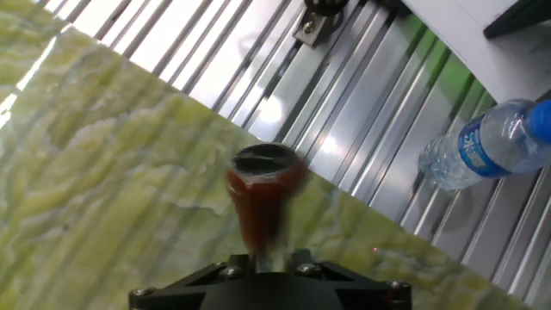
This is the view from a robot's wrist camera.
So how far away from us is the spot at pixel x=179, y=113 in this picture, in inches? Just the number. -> 17.2
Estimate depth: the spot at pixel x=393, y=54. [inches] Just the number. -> 18.6
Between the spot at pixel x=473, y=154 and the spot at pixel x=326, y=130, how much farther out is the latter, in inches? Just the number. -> 4.4
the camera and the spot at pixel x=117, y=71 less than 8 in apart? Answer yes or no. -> No
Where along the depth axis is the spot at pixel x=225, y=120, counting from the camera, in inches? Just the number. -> 17.3
